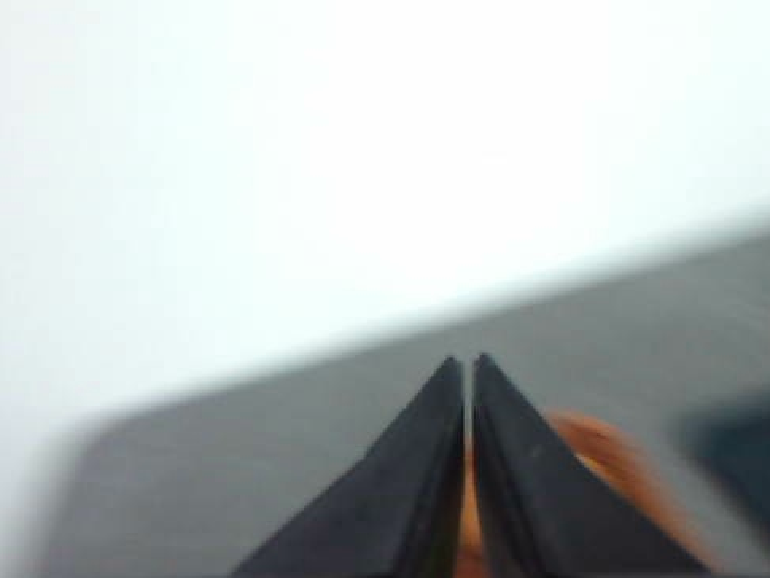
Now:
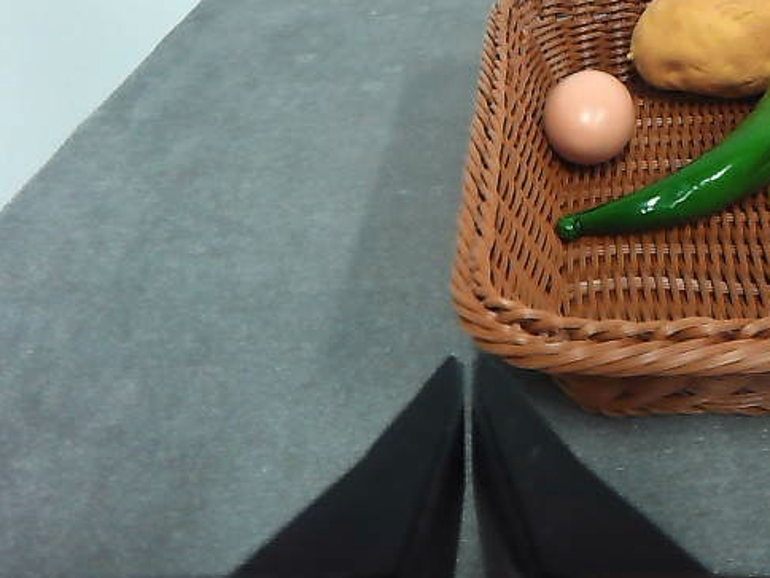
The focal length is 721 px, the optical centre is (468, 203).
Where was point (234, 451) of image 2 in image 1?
out of view
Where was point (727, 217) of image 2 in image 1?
out of view
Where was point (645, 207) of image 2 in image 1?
out of view
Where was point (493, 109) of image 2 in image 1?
out of view
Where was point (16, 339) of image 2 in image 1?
out of view
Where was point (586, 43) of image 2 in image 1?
hidden
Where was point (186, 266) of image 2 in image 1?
out of view
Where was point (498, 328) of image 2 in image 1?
out of view
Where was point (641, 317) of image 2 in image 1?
out of view
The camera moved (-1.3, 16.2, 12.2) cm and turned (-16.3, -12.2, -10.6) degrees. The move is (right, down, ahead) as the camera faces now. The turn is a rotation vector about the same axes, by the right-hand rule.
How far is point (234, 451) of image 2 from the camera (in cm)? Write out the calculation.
In image 1: out of view, so can't triangulate
Depth by eye ≈ 25.4 cm
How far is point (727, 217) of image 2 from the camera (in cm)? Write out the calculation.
In image 1: out of view, so can't triangulate
Depth by eye ≈ 31.4 cm
